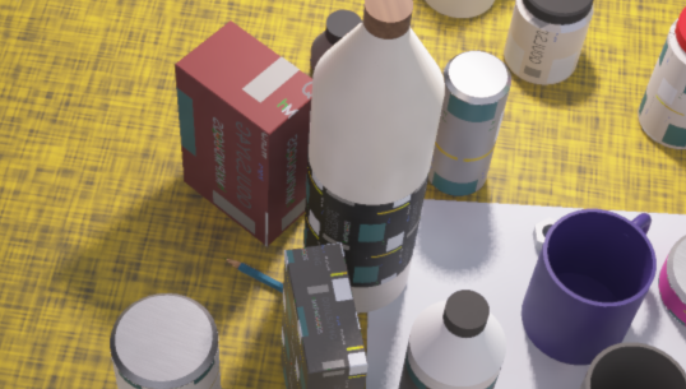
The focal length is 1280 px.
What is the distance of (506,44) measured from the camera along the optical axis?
1.161 meters

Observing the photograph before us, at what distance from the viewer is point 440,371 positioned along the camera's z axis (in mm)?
868

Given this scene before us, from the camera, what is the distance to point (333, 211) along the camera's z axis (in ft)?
2.993

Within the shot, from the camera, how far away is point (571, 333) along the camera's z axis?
0.967 metres

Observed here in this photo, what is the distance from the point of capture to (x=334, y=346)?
32.40 inches

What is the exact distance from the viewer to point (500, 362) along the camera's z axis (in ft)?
2.883

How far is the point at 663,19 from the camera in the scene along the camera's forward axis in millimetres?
1218

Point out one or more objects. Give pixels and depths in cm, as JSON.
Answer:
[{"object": "box", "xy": [321, 352], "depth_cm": 82.0}]

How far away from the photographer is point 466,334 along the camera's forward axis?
0.847 meters
